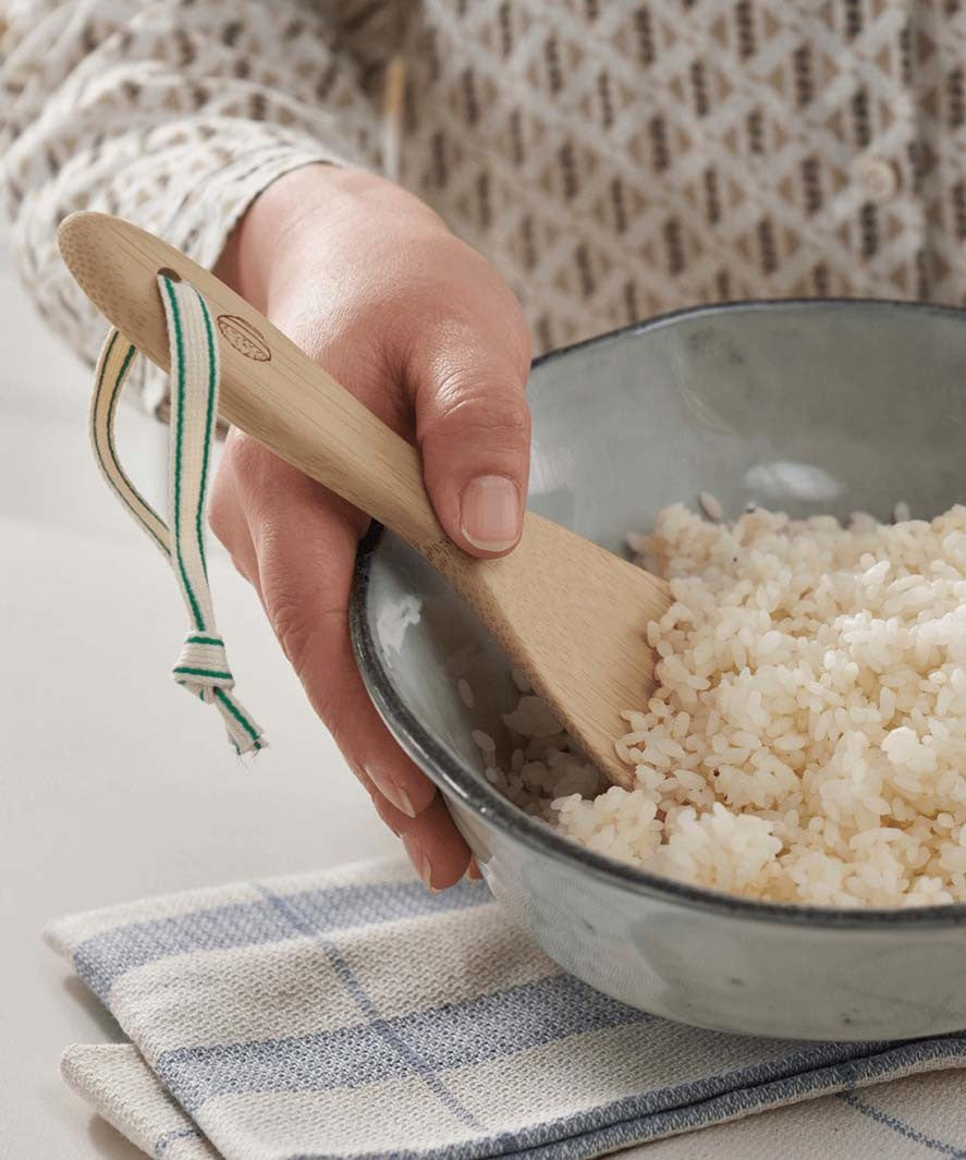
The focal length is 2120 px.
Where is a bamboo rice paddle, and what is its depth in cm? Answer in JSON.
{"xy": [383, 477], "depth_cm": 48.9}
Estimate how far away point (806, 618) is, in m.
0.53
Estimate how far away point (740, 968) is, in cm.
42.8
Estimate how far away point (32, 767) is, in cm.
59.3
